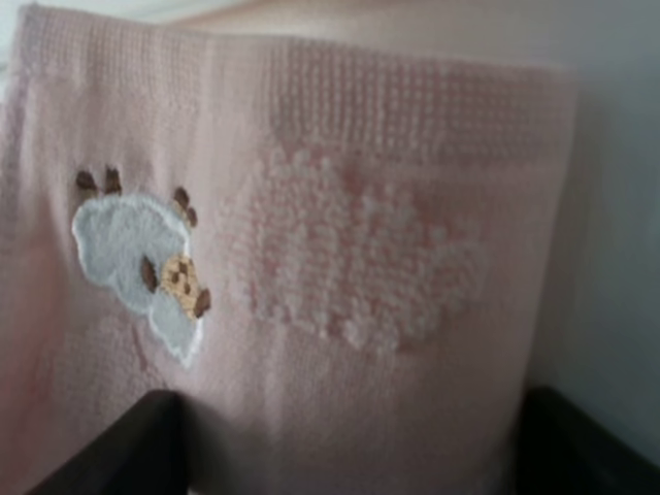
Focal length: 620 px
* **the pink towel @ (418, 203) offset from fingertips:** 0.9 centimeters right; 4.4 centimeters up; 0.5 centimeters back
